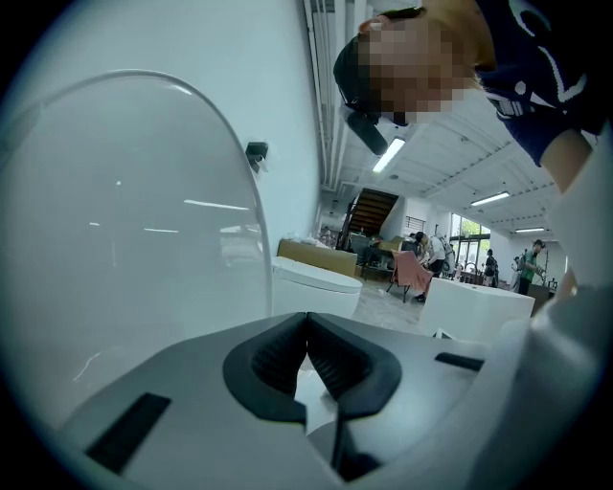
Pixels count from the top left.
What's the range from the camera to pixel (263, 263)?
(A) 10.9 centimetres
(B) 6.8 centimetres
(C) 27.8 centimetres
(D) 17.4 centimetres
(C)

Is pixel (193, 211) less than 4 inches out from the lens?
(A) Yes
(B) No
(B)

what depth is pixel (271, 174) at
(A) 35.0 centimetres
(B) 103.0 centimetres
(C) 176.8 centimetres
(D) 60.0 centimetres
(B)

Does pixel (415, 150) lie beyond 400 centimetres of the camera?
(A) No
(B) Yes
(A)

